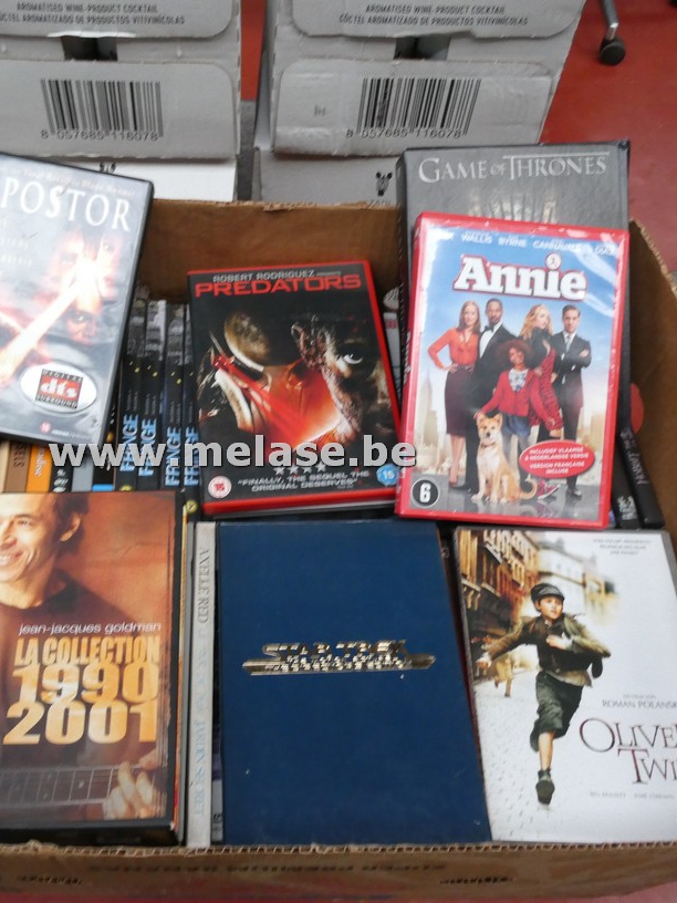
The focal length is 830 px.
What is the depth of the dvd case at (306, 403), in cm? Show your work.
Endpoints: (288, 266), (288, 511)
Physical size ~ 17.3 cm
Size in the image = 511 - 266 = 245 px
Distance from the camera = focal length * physical size / size in the image = 830 * 17.3 / 245 = 58.6 cm
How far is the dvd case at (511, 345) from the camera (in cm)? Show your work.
Endpoints: (523, 221), (501, 523)
Physical size ~ 19.4 cm
Size in the image = sqrt((523 - 501)**2 + (523 - 221)**2) = 303 px
Distance from the camera = focal length * physical size / size in the image = 830 * 19.4 / 303 = 53.1 cm
